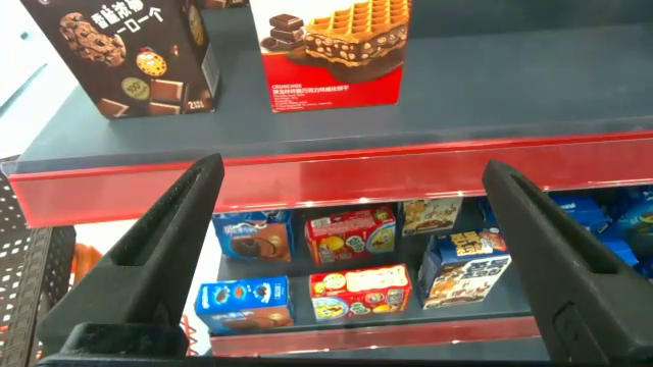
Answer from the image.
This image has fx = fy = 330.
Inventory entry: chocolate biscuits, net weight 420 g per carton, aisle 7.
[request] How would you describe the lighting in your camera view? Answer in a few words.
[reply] Bright, with clear visibility.
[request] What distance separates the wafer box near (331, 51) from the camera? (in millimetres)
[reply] 228
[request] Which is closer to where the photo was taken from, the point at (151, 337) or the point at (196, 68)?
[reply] point at (151, 337)
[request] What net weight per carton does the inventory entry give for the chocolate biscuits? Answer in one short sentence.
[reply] The net weight per carton is 420 g.
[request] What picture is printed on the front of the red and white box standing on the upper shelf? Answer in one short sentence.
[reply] It shows a waffle-patterned wafer with a chocolate layer, next to pieces of chocolate.
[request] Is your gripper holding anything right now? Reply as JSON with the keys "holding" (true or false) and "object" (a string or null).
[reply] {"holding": false, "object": null}
